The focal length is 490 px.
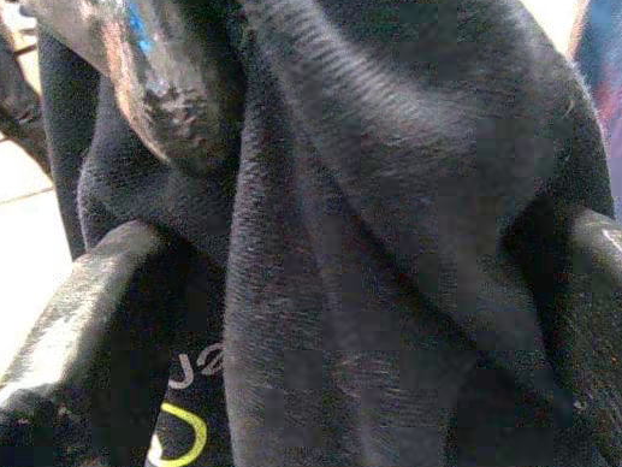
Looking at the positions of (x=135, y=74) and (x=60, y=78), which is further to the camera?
(x=60, y=78)

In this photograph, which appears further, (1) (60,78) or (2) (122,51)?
(1) (60,78)

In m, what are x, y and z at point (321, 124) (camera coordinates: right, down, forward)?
(0.001, -0.014, 0.063)

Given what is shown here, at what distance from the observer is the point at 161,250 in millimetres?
81

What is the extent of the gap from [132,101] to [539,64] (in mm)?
56

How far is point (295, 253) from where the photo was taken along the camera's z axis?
7.5 centimetres

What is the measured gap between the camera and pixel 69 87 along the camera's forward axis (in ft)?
0.309

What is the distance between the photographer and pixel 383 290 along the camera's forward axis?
7.5 cm

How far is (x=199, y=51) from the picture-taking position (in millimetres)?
63

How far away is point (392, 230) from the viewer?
0.067 meters

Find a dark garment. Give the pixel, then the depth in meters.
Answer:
[347, 241], 0.071 meters

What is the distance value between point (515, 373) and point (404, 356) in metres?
0.020

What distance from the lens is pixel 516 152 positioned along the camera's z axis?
2.73 inches

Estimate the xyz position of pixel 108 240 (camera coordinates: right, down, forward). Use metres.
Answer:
(-0.033, 0.001, 0.079)

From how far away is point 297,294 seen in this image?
77 mm

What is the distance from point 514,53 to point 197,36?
1.66 inches

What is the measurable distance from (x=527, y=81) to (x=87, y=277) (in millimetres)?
67
